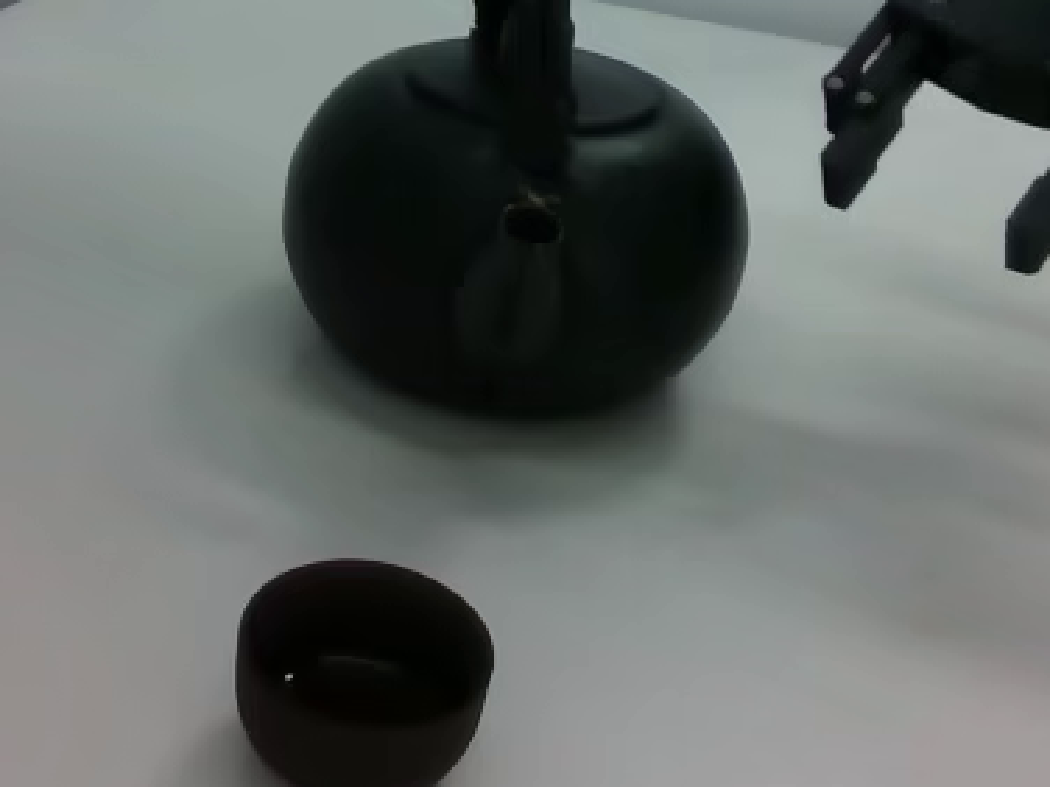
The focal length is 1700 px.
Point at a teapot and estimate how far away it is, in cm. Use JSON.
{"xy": [515, 216], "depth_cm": 42.8}
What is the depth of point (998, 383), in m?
0.530
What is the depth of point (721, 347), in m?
0.532
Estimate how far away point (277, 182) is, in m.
0.622
